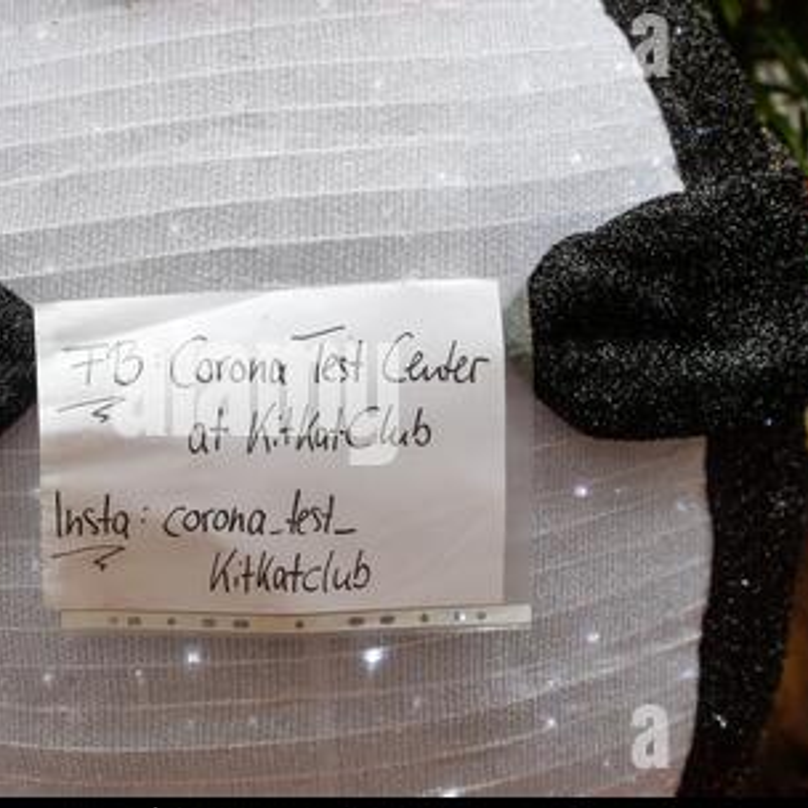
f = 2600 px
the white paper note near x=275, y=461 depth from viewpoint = 5 ft
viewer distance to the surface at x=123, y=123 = 6 ft
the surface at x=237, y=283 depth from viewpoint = 5 ft
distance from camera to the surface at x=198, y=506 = 5 ft
